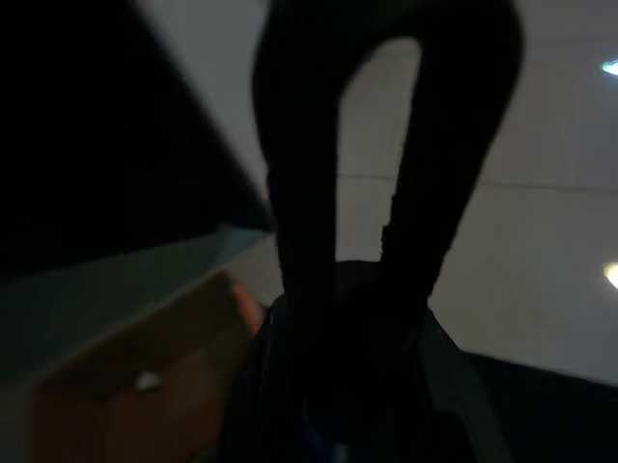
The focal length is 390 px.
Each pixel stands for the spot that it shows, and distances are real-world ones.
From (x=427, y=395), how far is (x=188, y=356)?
2.974 ft

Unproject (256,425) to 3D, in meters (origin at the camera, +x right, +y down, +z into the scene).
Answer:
(-0.008, 0.031, 0.062)

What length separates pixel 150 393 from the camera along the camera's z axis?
866 millimetres

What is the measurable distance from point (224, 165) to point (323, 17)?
86.5cm

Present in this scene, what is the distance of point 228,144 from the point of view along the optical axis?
890 mm

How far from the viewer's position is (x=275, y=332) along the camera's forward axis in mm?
78

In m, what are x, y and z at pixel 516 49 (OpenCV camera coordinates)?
(0.027, -0.023, 0.051)

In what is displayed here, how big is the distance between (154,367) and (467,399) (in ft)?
3.105

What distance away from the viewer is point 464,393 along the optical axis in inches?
2.66

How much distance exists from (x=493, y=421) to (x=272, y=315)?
0.044m

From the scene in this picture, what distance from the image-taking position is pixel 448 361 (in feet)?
0.236

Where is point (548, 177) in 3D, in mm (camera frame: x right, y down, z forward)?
(531, -112, 868)

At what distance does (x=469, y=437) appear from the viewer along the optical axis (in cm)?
6.2

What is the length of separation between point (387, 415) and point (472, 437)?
1.9cm

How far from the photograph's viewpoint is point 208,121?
834 mm

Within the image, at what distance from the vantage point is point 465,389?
0.068 m

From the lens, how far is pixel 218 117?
33.75 inches
